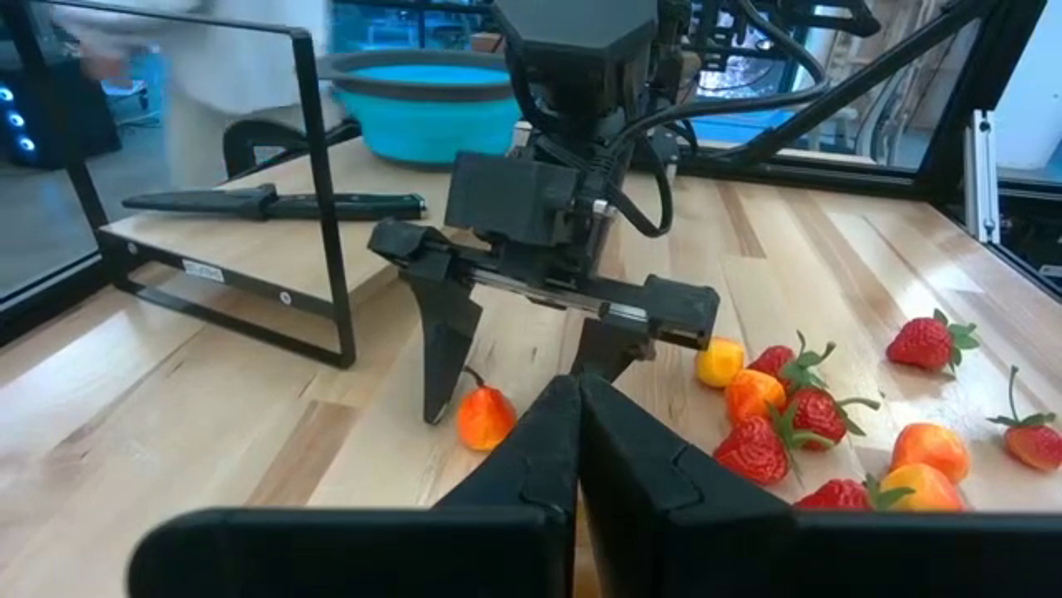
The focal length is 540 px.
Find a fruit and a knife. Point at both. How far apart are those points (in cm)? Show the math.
Fruit: at (931, 341), depth ≈ 34.2 cm
Knife: at (256, 205), depth ≈ 37.1 cm
Gap across the image ≈ 45.7 cm
Depth gap = 37.1 - 34.2 = 2.9 cm
Straight-line distance = sqrt(gap across the image^2 + depth gap^2) = sqrt(45.7^2 + 2.9^2) = 45.8 cm
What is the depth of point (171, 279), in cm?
38.8
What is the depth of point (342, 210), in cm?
38.3
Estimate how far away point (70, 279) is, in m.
0.355
